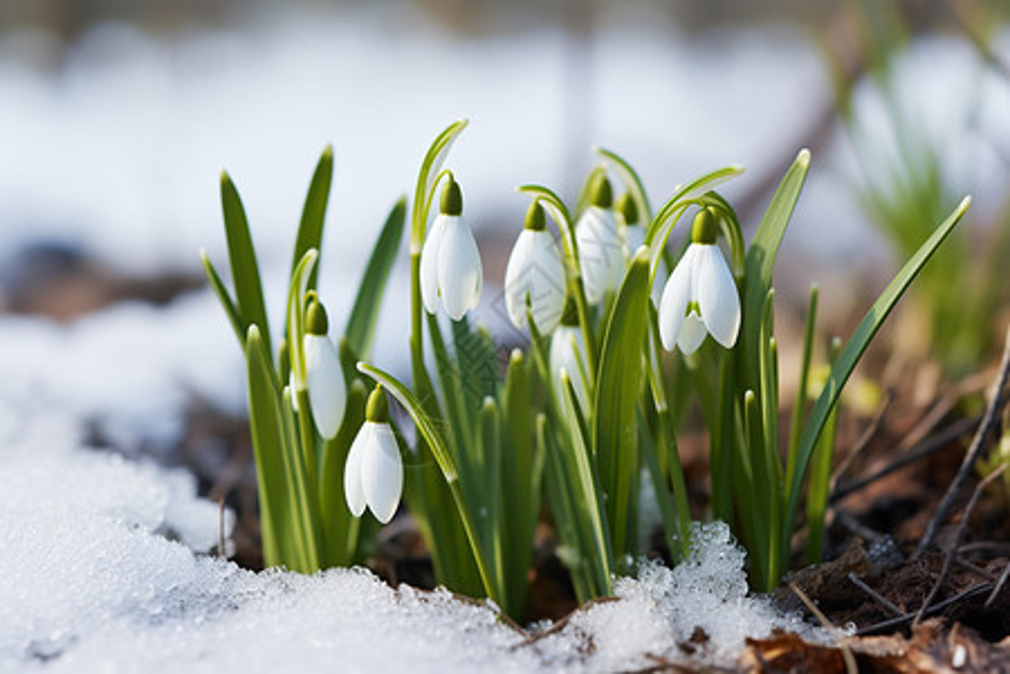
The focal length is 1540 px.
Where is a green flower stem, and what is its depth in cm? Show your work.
Location: (443, 466)
Edge pixels: (364, 362), (501, 600)
Span in pixels = √((501 − 364)² + (600 − 362)²) = 275 px
True span ≈ 6.2 cm
Distance from the camera = focal length × true span ÷ span in pixels = 1540 × 6.2 ÷ 275 = 34.7 cm
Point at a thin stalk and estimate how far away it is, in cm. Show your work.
Location: (802, 385)
Edge pixels: (788, 484), (815, 286)
Span in pixels = √((815 − 788)² + (484 − 286)²) = 200 px
True span ≈ 4.8 cm
Distance from the camera = focal length × true span ÷ span in pixels = 1540 × 4.8 ÷ 200 = 37.0 cm
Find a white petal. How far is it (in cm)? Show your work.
Location: (717, 295)
Edge pixels: (708, 246), (728, 347)
Span in pixels = √((728 − 708)² + (347 − 246)²) = 103 px
True span ≈ 2.2 cm
Distance from the camera = focal length × true span ÷ span in pixels = 1540 × 2.2 ÷ 103 = 32.9 cm
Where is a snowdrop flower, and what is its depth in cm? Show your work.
Location: (701, 295)
Edge pixels: (694, 351), (708, 210)
Span in pixels = √((708 − 694)² + (351 − 210)²) = 142 px
True span ≈ 3.1 cm
Distance from the camera = focal length × true span ÷ span in pixels = 1540 × 3.1 ÷ 142 = 33.6 cm
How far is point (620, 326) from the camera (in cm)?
34.6
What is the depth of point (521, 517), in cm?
39.0
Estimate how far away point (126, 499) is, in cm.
40.1
